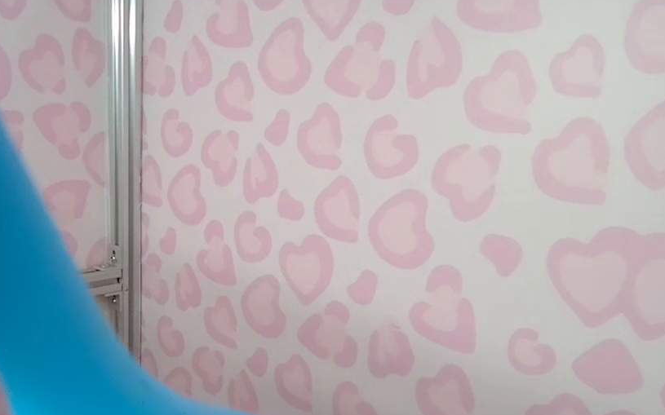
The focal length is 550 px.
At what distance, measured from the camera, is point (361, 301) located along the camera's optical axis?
590 mm

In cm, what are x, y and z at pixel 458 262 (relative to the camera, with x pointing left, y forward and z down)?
(-11.4, 53.8, 5.2)

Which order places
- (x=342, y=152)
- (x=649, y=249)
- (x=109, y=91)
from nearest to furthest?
1. (x=649, y=249)
2. (x=342, y=152)
3. (x=109, y=91)

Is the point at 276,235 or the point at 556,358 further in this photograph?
the point at 276,235

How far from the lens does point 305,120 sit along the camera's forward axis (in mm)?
625

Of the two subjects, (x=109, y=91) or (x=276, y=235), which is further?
(x=109, y=91)

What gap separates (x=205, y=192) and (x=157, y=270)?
143mm

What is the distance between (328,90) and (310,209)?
0.383ft

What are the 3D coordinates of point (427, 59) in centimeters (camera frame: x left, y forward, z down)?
(-8.2, 55.7, -12.2)

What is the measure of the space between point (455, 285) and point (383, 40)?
0.764ft

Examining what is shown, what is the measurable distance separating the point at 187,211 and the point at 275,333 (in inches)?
7.81

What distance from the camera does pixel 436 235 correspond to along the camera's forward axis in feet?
1.81

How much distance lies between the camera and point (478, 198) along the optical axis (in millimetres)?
531

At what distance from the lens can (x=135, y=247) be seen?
75.8cm

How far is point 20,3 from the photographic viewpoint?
2.082ft

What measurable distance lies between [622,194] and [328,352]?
1.013 ft

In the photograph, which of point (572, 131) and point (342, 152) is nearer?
point (572, 131)

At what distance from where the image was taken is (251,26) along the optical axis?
65.7 centimetres

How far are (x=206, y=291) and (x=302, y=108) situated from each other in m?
0.26

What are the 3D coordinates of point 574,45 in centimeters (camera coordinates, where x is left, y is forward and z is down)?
(-18.4, 49.4, -11.3)

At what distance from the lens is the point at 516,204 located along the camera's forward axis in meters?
0.51

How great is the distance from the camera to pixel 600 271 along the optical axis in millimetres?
480

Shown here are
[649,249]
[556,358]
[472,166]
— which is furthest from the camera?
[472,166]
